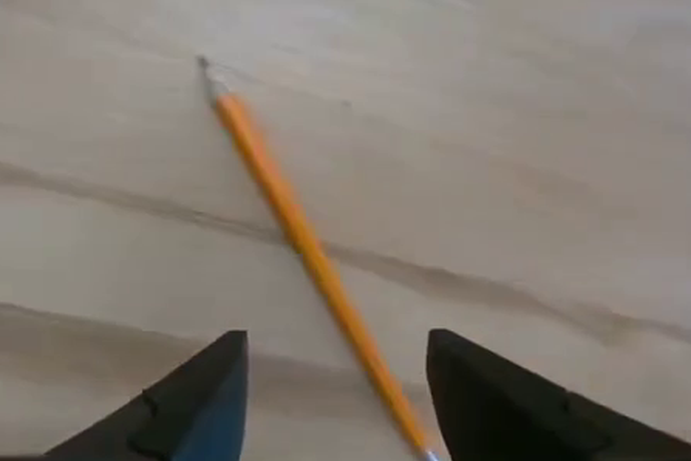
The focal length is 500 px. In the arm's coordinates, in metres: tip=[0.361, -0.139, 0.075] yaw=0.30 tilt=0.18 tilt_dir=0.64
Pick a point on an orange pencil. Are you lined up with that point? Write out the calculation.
Orange pencil: at (306, 249)
Spot straight below the gripper: (286, 258)
Error right in the picture ~ 0.007 m
Error up in the picture ~ 0.003 m
Picture right, in the arm's axes = (cos(yaw), sin(yaw)) = (cos(0.30), sin(0.30)) = (0.955, 0.296)
Picture up, in the arm's axes = (-sin(yaw), cos(yaw)) = (-0.296, 0.955)
Move = error right * picture right + error up * picture up = 0.007 * (0.955, 0.296) + 0.003 * (-0.296, 0.955) = (0.006, 0.005) m
New position = tip + move = (0.361, -0.139) + (0.006, 0.005) = (0.367, -0.134) m
Distance to move = sqrt(0.006**2 + 0.005**2) = 0.008 m
Lined up (within 0.02 m)? 0.008 < 0.02, so yes
